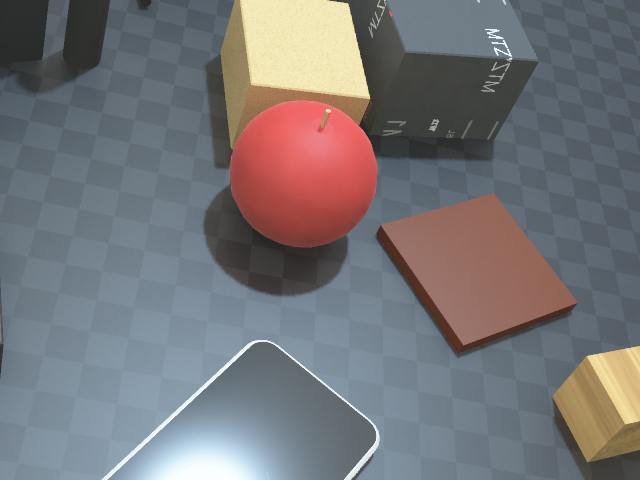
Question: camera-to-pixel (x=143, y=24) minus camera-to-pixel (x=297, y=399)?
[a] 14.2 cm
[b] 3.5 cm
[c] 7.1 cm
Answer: a

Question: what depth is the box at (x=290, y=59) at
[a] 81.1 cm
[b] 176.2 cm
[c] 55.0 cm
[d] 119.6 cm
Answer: c

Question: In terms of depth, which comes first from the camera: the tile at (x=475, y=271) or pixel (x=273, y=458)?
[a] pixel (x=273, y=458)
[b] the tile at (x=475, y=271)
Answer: a

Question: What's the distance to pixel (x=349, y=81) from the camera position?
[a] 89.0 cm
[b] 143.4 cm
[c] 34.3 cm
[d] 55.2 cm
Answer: d

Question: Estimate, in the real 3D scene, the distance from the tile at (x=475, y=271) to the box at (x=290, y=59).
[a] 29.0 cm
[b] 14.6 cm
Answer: b

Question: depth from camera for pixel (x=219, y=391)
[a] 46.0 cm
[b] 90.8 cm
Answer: a

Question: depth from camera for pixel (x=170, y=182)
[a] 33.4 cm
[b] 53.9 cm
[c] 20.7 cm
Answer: b

